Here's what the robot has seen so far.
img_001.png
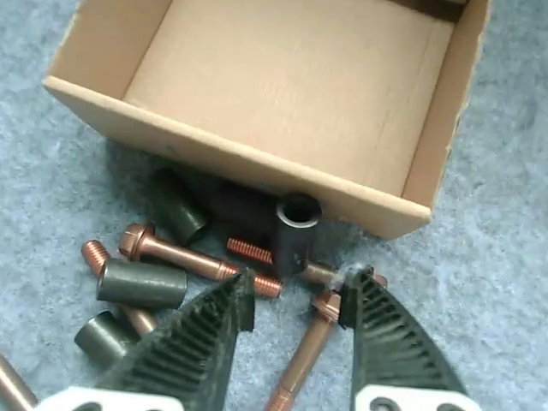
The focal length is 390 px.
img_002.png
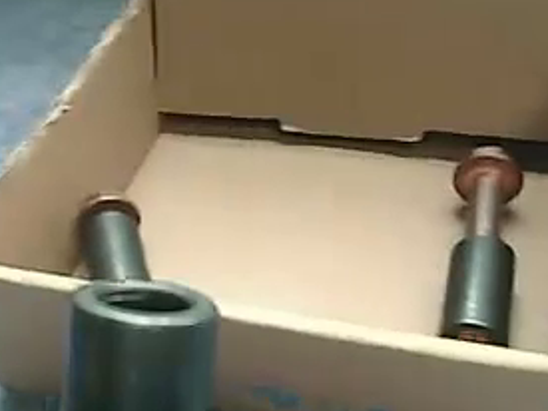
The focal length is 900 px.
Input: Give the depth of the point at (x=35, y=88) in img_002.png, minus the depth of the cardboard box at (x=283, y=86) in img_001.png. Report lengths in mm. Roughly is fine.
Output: 182 millimeters.
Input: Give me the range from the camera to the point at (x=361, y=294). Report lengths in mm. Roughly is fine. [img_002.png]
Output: ~268 millimeters.
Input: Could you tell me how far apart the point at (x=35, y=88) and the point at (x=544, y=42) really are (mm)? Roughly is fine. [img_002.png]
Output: ~205 millimeters.
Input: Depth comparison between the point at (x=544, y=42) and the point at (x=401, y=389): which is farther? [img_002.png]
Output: The point at (x=544, y=42).
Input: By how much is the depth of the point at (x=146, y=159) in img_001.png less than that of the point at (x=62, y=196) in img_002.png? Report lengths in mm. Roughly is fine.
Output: 87 millimeters.
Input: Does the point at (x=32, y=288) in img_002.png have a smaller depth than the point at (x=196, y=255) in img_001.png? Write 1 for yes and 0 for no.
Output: 0
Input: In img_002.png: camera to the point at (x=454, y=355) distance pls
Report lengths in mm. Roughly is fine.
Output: ~186 millimeters.
